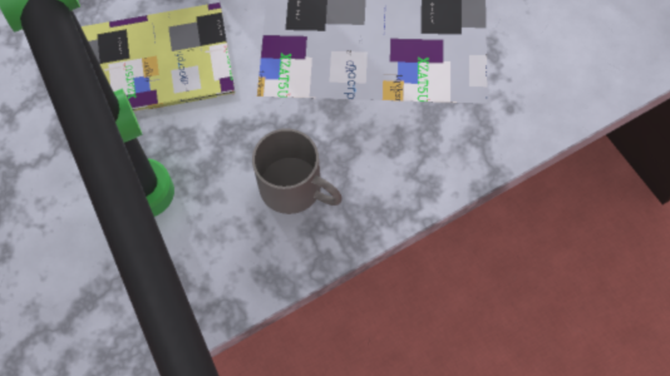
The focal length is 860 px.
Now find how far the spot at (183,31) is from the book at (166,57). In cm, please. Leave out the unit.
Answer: 4.4
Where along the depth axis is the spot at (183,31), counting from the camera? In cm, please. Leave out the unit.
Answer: 115.7
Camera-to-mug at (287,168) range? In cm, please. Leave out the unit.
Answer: 107.8
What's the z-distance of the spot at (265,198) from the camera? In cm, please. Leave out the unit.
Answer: 104.4
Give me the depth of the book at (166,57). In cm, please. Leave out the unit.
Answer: 114.1
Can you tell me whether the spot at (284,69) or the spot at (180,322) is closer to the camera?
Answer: spot at (180,322)
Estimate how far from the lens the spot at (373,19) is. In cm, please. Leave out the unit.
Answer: 116.8
